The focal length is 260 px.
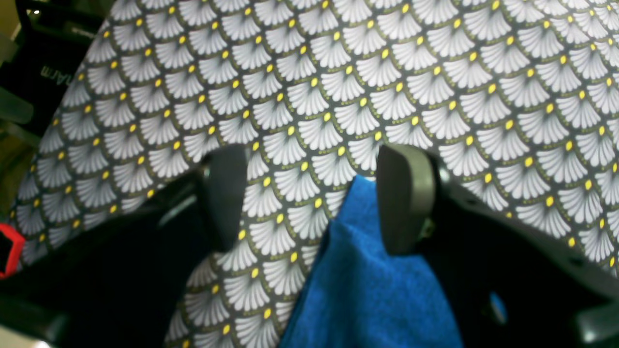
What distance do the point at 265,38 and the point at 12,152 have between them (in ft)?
4.920

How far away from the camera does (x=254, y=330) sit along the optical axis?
17.2 centimetres

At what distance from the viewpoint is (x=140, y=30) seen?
212mm

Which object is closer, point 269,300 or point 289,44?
point 269,300

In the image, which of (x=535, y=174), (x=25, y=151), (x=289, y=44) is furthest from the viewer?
(x=25, y=151)

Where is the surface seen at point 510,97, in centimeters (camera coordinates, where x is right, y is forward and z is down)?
(13.6, 18.1, -5.5)

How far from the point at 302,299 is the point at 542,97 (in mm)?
211

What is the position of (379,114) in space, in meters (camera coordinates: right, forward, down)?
(0.046, 0.189, -0.045)

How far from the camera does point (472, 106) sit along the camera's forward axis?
183 mm

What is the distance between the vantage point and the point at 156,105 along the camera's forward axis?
0.664 feet

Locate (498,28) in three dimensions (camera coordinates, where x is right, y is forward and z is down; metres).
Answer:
(0.134, 0.189, -0.108)

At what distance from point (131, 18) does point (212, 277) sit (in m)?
0.218

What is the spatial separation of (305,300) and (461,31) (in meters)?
0.218

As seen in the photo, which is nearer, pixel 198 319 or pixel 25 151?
pixel 198 319

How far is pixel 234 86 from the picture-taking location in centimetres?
20.0

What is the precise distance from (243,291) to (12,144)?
1520 mm

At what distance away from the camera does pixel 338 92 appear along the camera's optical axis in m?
0.193

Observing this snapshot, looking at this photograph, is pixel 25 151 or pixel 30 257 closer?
pixel 30 257

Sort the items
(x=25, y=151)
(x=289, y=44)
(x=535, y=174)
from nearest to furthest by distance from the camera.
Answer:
(x=535, y=174), (x=289, y=44), (x=25, y=151)

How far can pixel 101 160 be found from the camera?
0.198m

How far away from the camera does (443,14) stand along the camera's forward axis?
0.195 m

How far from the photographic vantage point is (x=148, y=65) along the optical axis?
0.207m

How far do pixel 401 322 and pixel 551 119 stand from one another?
0.167 metres
